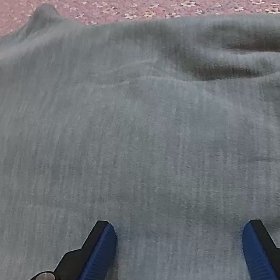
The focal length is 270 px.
In three-dimensional space, how far apart are the spot at pixel (68,265) and the spot at pixel (238,170)? (in cm) Reply in plain English.
Answer: ~7.8 centimetres
How far would I have to move to get from the spot at pixel (81,33) to the pants @ (158,133) in a straight line? (in cm) Reply in plain English.
Answer: Looks like 9.2 centimetres.
Distance of the pants @ (158,133) from the lens? (in cm) Reply in plain English.
Answer: Maybe 12.4 centimetres.
The spot at pixel (239,8) is less than 50 centimetres from camera, true? Answer yes or no.
Answer: Yes
Find the depth of the spot at pixel (267,93). (in cm) Reply in plain English.
Answer: Somewhere near 12.3 centimetres.
In this image, is the spot at pixel (81,33) over 20 centimetres away from the camera? Answer yes or no.
Answer: No
The spot at pixel (238,170) vs the spot at pixel (68,265): how much deeper into the scene is the first? (in cm) Reply in plain English.
Answer: My estimate is 2.9 centimetres.
What depth would a depth sensor at the camera report for the spot at pixel (137,162)? (in cm) Reply in plain English.
Answer: Roughly 12.1 centimetres.
